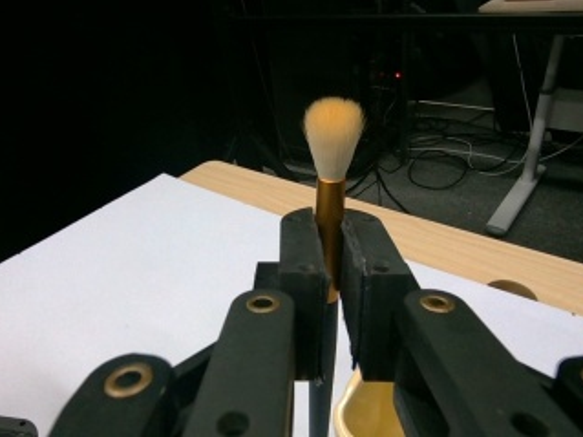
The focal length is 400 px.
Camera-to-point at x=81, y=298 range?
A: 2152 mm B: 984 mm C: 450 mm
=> C: 450 mm
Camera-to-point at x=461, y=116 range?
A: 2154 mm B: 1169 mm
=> A: 2154 mm
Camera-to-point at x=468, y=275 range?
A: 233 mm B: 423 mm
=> B: 423 mm
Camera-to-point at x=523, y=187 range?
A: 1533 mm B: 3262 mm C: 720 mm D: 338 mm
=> A: 1533 mm
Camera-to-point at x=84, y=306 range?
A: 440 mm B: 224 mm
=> A: 440 mm
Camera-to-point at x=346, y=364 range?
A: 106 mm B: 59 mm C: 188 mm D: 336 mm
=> D: 336 mm
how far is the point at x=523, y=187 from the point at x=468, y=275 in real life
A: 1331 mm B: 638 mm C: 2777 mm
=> A: 1331 mm
